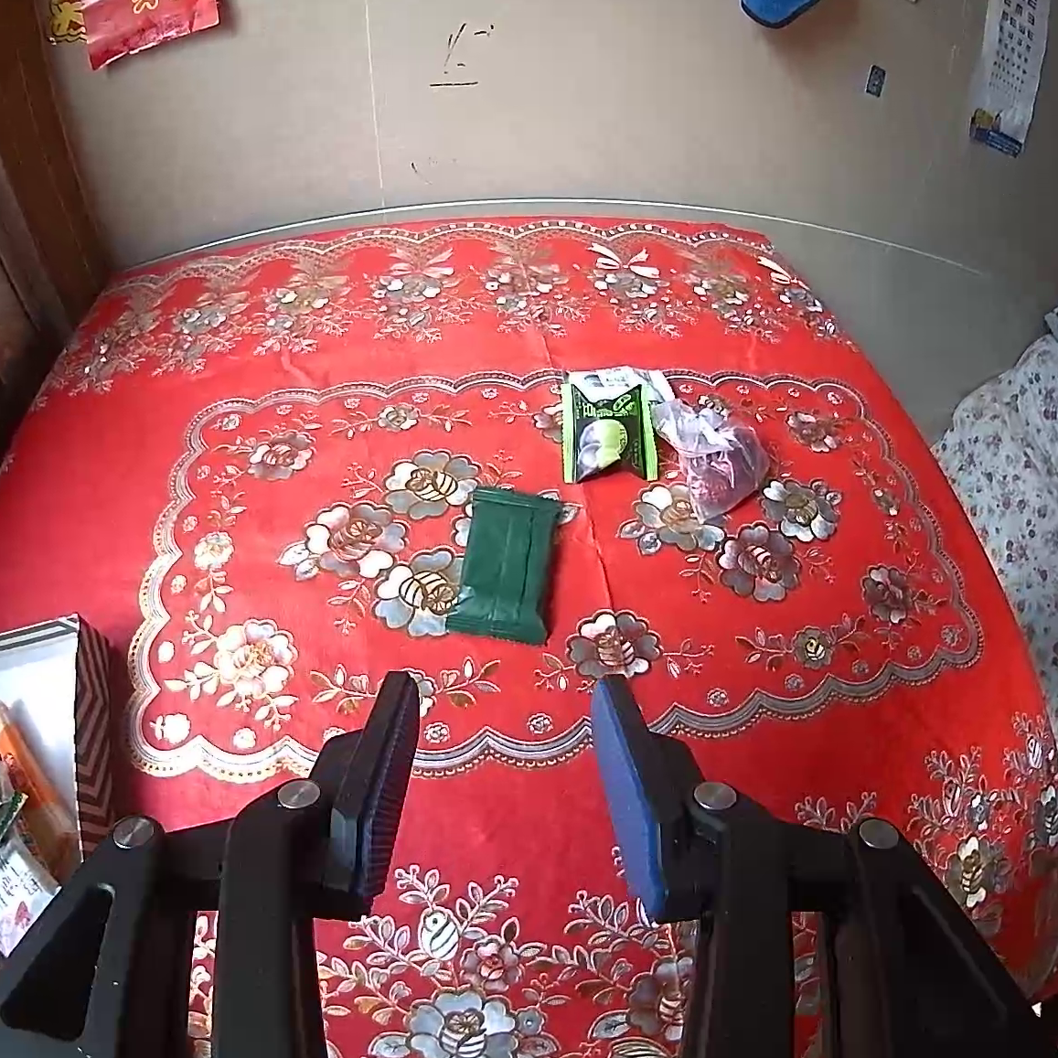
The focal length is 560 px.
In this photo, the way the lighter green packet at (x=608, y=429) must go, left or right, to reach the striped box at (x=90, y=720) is left.
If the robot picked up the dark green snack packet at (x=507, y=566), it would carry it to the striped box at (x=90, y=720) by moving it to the left in the frame.
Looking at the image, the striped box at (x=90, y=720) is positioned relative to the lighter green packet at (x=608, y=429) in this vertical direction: down.
